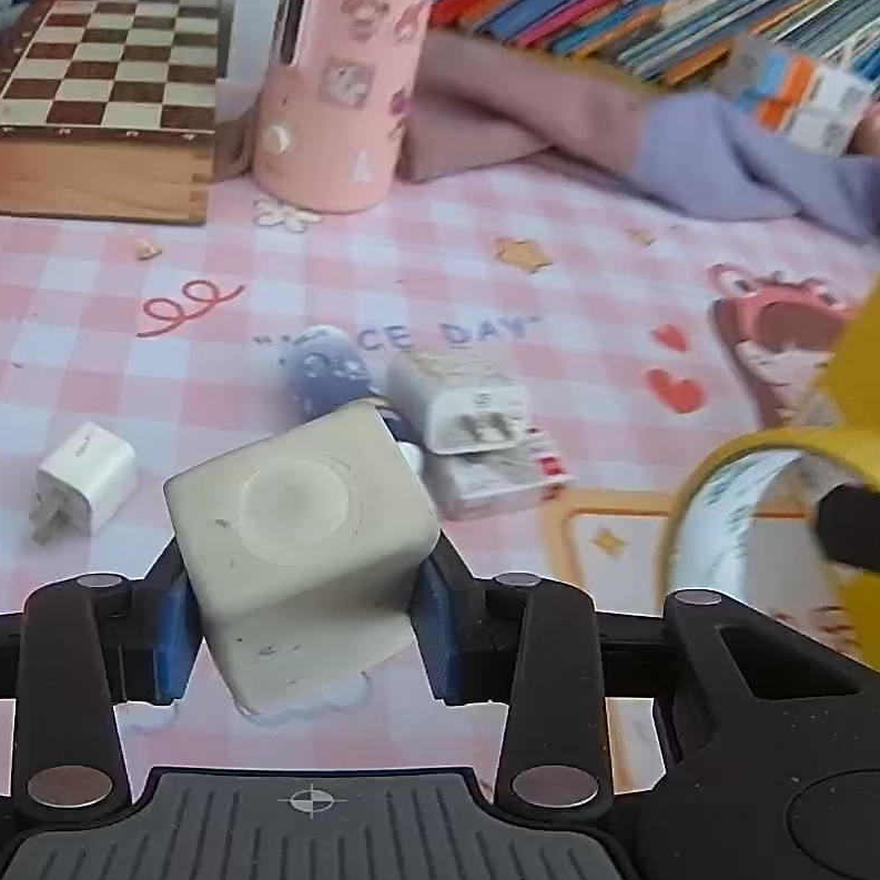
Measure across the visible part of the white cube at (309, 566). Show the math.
True size ~ 3.7 cm
Opposite edges: (200, 609), (438, 518)
Size in the image = sqrt((438 - 200)**2 + (609 - 518)**2) = 255 px
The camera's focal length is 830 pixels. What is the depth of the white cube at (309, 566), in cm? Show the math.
Depth = focal length * true size / size in the image = 830 * 3.7 / 255 = 12.0 cm
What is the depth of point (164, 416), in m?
0.338
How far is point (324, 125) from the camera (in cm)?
44.2
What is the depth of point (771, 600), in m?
0.310
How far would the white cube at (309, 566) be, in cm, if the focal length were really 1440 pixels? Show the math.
Depth = focal length * true size / size in the image = 1440 * 3.7 / 255 = 20.9 cm
